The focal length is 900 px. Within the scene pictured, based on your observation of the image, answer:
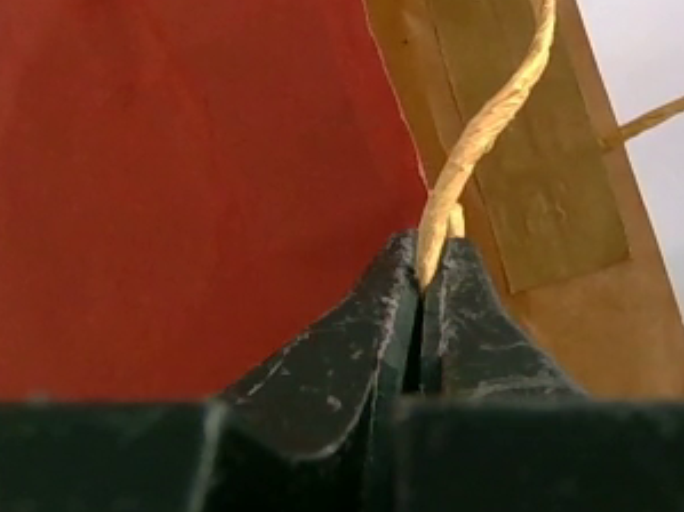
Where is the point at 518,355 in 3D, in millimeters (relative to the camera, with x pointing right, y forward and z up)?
(18, 91, -10)

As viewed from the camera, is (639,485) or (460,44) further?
(460,44)

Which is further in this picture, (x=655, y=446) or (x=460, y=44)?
(x=460, y=44)

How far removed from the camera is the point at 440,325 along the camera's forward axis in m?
0.101

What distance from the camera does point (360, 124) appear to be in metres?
0.174

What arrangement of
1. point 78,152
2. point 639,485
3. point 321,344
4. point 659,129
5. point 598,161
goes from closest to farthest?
point 639,485 < point 321,344 < point 78,152 < point 598,161 < point 659,129

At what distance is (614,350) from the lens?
0.277 m

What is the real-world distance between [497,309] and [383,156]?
73 millimetres

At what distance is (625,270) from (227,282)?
0.444 ft

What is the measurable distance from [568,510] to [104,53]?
0.618 ft

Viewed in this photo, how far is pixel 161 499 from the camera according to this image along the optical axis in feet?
0.114

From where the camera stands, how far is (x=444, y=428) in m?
0.033

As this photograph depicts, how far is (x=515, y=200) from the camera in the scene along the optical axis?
0.285 metres

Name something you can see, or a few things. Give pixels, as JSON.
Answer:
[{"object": "twine handle", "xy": [536, 46]}]

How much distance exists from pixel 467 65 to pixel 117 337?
0.142 metres

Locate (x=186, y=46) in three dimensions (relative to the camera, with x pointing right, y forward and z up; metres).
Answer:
(-0.032, 0.191, 0.044)

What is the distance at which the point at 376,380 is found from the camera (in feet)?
0.286

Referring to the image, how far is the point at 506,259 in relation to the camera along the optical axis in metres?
0.289
